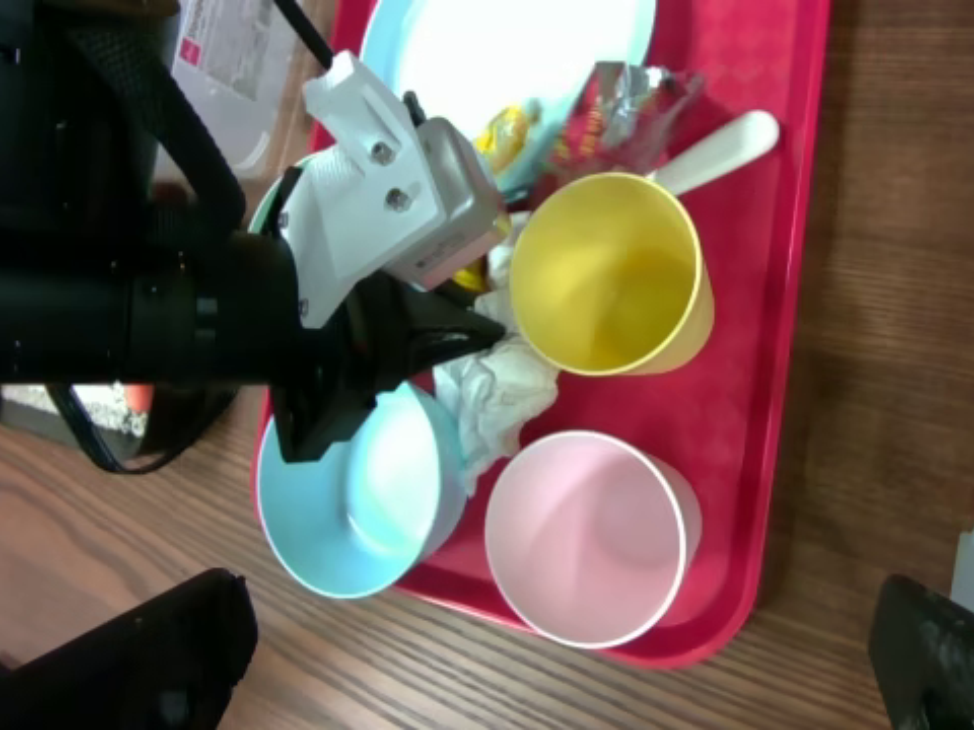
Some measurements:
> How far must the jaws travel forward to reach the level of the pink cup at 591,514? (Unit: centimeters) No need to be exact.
Approx. 18 cm.
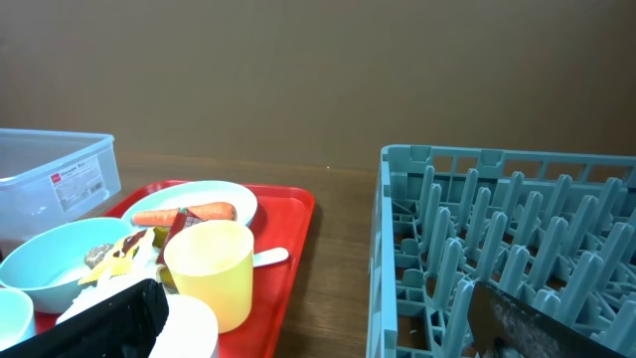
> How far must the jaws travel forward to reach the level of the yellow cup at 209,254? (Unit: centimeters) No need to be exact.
Approx. 18 cm.
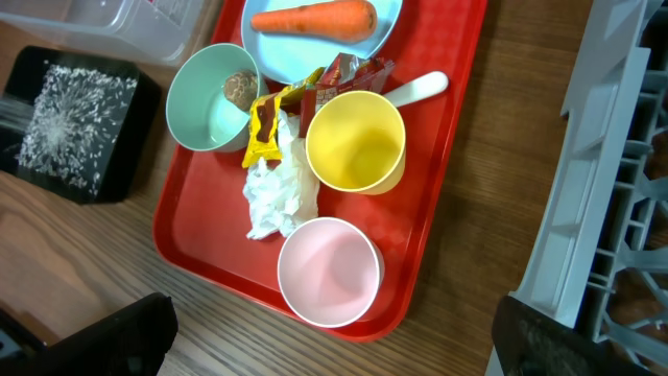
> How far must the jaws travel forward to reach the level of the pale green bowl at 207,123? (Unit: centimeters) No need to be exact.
Approx. 33 cm.
